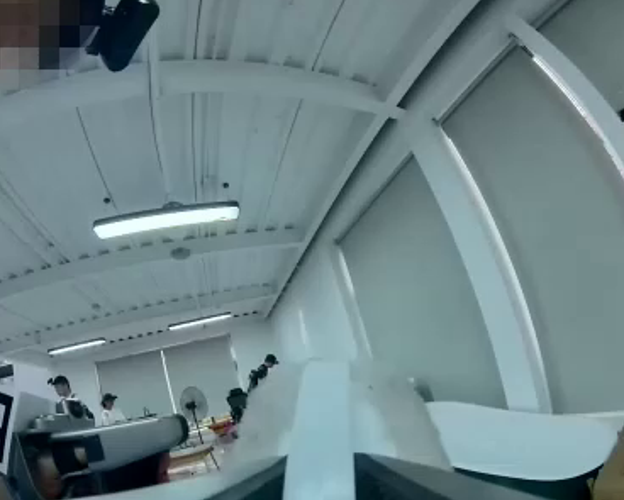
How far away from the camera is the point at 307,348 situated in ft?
12.663

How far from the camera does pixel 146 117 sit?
151.5 cm

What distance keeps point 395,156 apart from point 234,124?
123.4cm

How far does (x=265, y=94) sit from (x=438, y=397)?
98.35 inches

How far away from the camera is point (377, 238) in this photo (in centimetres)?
248.1

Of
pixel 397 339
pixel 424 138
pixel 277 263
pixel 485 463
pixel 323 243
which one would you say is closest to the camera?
pixel 485 463

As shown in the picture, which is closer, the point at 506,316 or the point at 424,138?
the point at 506,316

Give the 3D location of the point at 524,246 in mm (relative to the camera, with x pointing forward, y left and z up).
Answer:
(1211, -1190, 90)

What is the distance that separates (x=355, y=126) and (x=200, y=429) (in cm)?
579.8

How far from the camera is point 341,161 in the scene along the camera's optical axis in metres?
2.307

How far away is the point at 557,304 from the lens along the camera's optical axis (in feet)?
3.322

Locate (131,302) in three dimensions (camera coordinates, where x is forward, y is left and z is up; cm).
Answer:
(357.2, 284.1, -66.7)

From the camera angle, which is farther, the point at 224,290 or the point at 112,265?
the point at 224,290

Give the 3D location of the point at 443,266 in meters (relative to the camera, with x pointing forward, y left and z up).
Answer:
(1.763, -0.962, -0.089)

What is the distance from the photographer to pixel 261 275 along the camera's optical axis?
14.180 ft

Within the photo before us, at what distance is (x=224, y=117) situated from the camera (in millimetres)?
1756

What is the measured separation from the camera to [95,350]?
3.924 metres

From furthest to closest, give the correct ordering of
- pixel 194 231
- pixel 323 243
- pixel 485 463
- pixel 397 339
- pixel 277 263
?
pixel 277 263
pixel 323 243
pixel 194 231
pixel 397 339
pixel 485 463

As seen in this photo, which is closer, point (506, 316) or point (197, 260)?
point (506, 316)

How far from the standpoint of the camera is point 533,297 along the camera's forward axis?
3.748 ft

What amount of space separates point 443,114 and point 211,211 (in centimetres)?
184.4

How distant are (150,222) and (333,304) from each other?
2086 millimetres

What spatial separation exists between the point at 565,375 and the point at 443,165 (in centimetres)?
147.5
